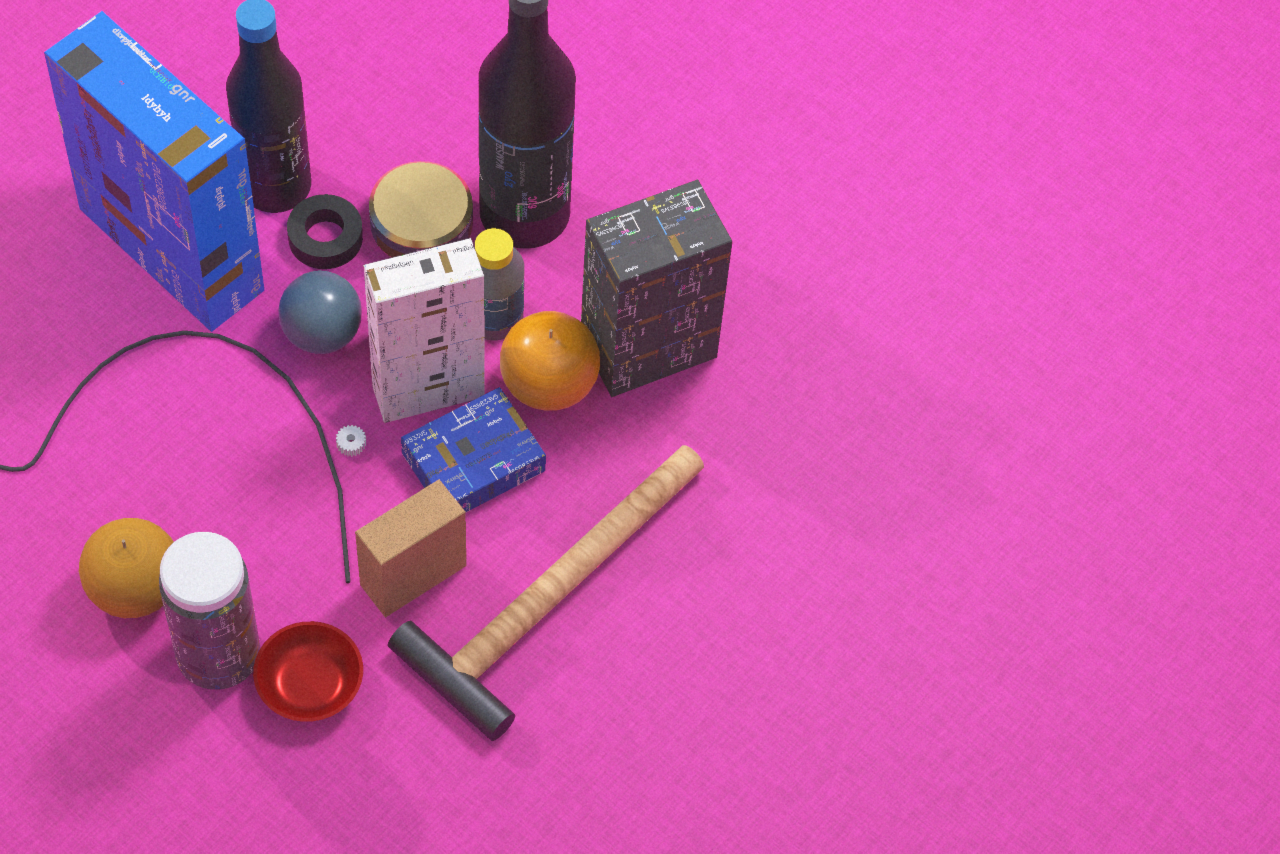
Find the real distance, not the image one, between the spot at pixel (393, 339) and the spot at pixel (423, 170). Use m. 0.23 metres
Please report the distance between the lens and the bottle seen at (269, 112). Use m. 2.27 metres
Depth to the hammer seen at (535, 602), please. Use m. 2.20 metres
Using depth, how far is the bottle seen at (269, 112) from the hammer seen at (535, 602)? Use m. 0.44 metres
how far away is the spot at pixel (663, 325) from the camera in this shot
Use m. 2.26 metres
Estimate the distance from the camera to the spot at pixel (751, 41). Use m. 2.50 metres
How far from the camera would you say the spot at pixel (393, 339) is? Use m. 2.19 metres
Length of the straight line joining the spot at pixel (339, 1) and the spot at pixel (663, 325)? Use m. 0.47 metres
